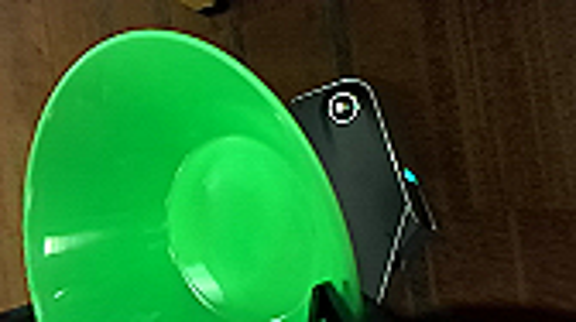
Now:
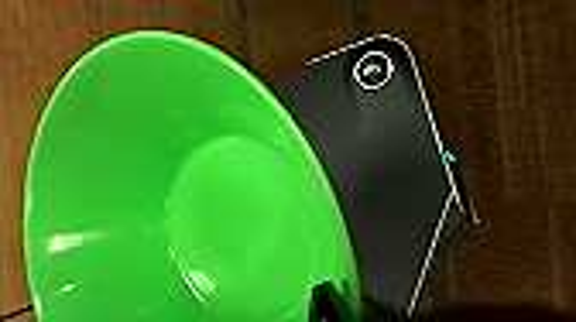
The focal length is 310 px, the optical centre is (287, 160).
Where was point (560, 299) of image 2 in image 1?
[523, 293]
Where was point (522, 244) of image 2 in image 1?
[489, 246]
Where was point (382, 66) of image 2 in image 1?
[349, 106]
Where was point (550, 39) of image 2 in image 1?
[502, 67]
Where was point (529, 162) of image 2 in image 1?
[491, 174]
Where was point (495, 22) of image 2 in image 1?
[456, 53]
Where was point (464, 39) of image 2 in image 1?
[430, 69]
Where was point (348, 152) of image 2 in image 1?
hidden
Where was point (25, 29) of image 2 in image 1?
[48, 62]
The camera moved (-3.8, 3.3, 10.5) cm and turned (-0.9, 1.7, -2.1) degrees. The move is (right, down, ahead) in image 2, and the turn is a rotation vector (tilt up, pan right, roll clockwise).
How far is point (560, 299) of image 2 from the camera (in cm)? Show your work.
Same point in image 1: (523, 293)
Lens distortion: small
Corrected for the turn = (523, 293) rotated by (0.9, -1.7, 2.1) degrees = (503, 293)
Disparity in x = 503 - 560 = -57 px
Pixels from centre = 503 - 287 = 216 px
Depth = (focal length · move right - pixels from centre · move ahead) / disparity = (310 · (-3.8) - 216 · 10.5) / (-57) = (-1178 - 2268) / (-57) = -3446 / (-57) = 60.5 cm
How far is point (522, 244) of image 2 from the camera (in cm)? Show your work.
Same point in image 1: (489, 246)
Lens distortion: small
Corrected for the turn = (489, 246) rotated by (0.9, -1.7, 2.1) degrees = (472, 246)
Disparity in x = 472 - 522 = -50 px
Pixels from centre = 472 - 287 = 185 px
Depth = (focal length · move right - pixels from centre · move ahead) / disparity = (310 · (-3.8) - 185 · 10.5) / (-50) = (-1178 - 1942.5) / (-50) = -3120.5 / (-50) = 62.4 cm
